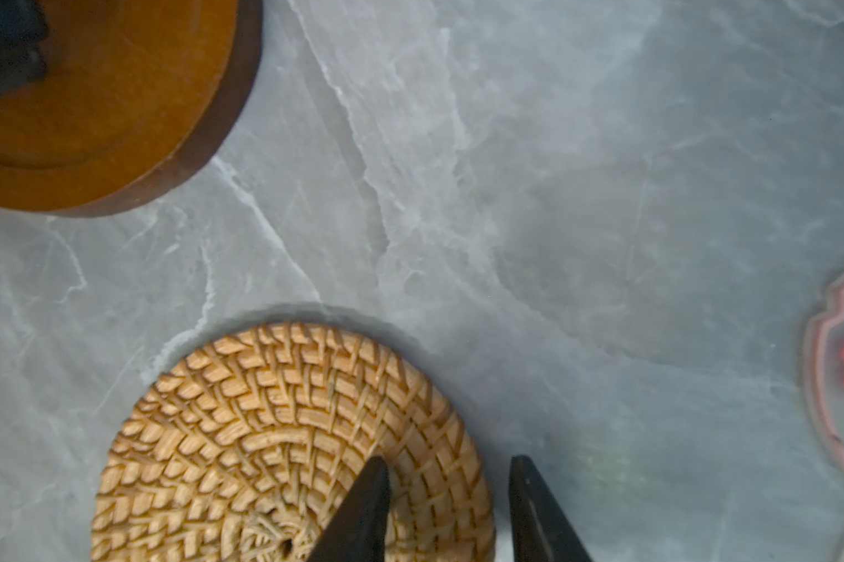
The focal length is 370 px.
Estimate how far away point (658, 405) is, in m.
0.100
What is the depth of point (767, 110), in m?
0.099
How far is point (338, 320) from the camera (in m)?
0.105
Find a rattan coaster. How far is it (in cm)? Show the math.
Pixel: (275, 458)
Edge pixels: (105, 463), (482, 463)
Apparent span = 482 - 105 = 377 px
True span ≈ 10.2 cm
Depth = focal length × true span / apparent span = 370 × 10.2 / 377 = 10.0 cm
